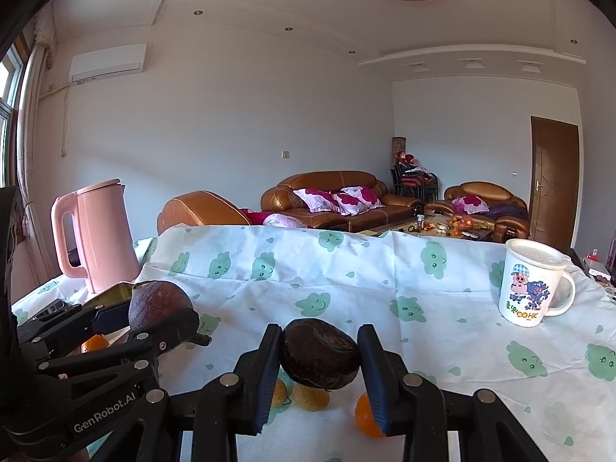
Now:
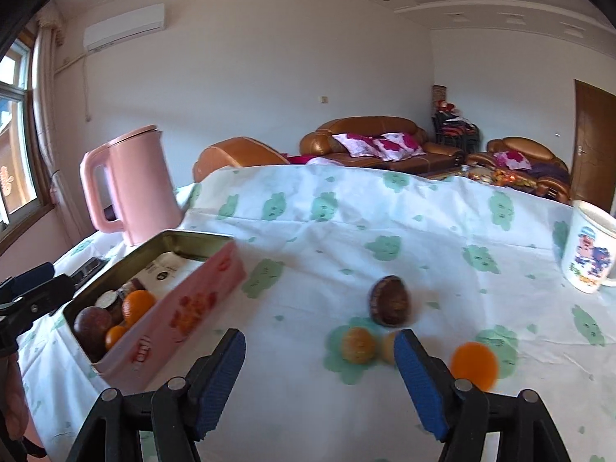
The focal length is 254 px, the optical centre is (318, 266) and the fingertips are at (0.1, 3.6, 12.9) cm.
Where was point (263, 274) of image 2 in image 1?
[201, 327]
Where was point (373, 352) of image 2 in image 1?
[286, 398]
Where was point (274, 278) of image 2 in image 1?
[210, 332]
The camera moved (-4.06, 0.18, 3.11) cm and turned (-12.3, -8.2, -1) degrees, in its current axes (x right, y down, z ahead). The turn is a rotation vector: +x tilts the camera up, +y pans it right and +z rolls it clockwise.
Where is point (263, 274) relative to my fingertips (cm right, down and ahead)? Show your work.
Same point in image 1: (201, 327)
Lens distortion: too large to triangulate
Depth by eye: about 27.8 cm
Right of the camera = (x - centre x) * depth / focal length = (263 - 318) * 27.8 / 254 = -6.0 cm
Down from the camera = (y - centre y) * depth / focal length = (274 - 266) * 27.8 / 254 = 0.9 cm
Offset = (right, down, depth) - fingertips = (-6.0, 0.9, 27.8) - (0.1, 3.6, 12.9) = (-6.1, -2.7, 14.9) cm
Would the fingertips close on that exact spot? no
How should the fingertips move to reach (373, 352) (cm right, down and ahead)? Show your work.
Same point in image 1: (286, 398)
Lens distortion: too large to triangulate
Depth by eye: about 16.9 cm
Right of the camera: about 3.9 cm
Down from the camera: about 6.1 cm
Offset = (right, down, depth) - fingertips = (3.9, 6.1, 16.9) - (0.1, 3.6, 12.9) = (3.8, 2.5, 4.0) cm
Would the fingertips close on that exact spot? no
